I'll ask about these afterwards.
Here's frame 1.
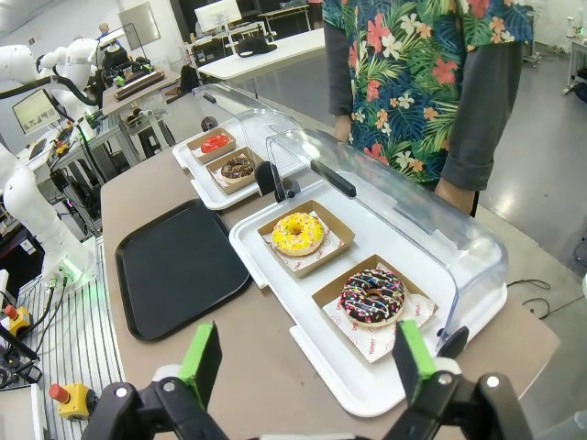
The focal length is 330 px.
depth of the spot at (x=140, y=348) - 515 millimeters
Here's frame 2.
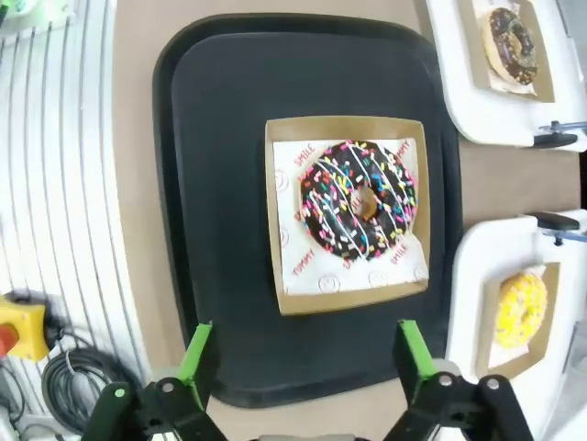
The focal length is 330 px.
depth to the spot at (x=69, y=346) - 371 millimeters
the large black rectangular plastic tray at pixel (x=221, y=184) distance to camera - 251 millimeters
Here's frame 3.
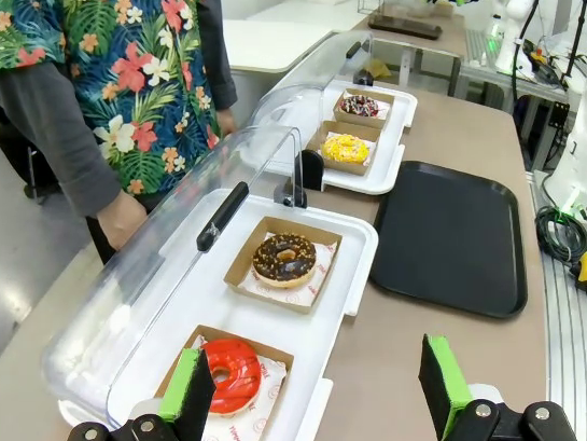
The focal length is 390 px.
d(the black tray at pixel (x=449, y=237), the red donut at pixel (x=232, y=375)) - 422 millimeters
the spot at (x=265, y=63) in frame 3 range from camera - 1167 millimeters
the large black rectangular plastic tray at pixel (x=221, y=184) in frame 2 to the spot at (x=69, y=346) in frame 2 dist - 338 millimeters
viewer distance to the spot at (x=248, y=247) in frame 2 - 258 millimeters
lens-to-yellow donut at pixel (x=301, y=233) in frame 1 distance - 569 millimeters
